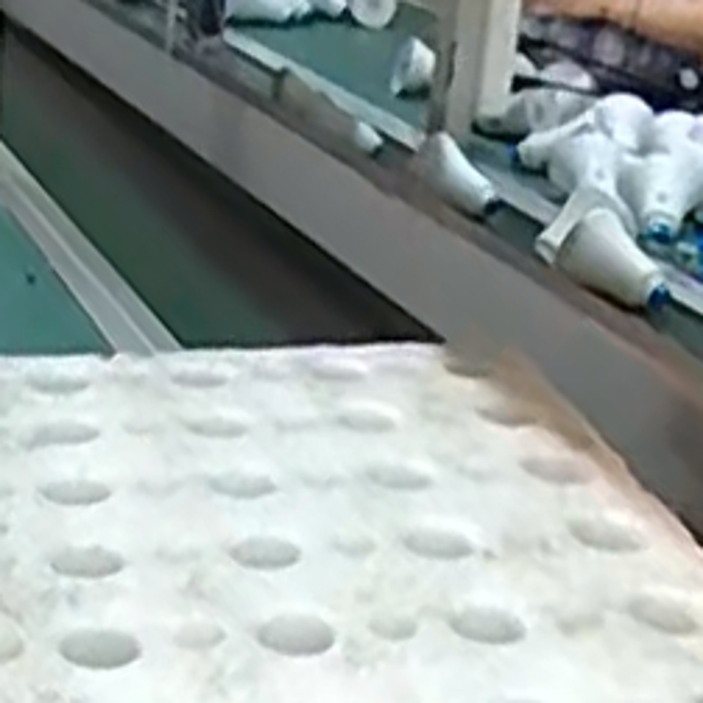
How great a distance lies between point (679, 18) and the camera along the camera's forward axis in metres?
2.209

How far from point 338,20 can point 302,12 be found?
0.180ft

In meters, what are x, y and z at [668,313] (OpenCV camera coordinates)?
(0.245, -0.030, 1.272)

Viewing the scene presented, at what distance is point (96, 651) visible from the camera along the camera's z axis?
55.9cm

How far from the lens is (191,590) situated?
0.603m

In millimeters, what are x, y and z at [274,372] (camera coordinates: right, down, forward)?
(-39, 10, 805)

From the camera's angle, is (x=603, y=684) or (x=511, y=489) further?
(x=511, y=489)

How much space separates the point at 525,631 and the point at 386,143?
1.093 meters

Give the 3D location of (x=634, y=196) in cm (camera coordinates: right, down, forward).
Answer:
(24.7, -13.6, 142.4)

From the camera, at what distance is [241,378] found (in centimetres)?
79.4

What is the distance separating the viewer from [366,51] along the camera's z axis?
2.346 meters

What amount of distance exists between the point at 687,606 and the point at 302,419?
0.707 ft

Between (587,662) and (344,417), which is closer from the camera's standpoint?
(587,662)

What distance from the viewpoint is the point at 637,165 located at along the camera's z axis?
4.904ft

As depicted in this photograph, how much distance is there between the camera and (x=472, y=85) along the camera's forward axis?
1657 millimetres

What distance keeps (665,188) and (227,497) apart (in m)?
0.870

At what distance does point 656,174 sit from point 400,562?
91.8 centimetres

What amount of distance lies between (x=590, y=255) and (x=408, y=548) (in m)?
0.653

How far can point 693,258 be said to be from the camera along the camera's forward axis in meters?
1.357

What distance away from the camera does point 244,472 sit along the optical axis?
70.0cm
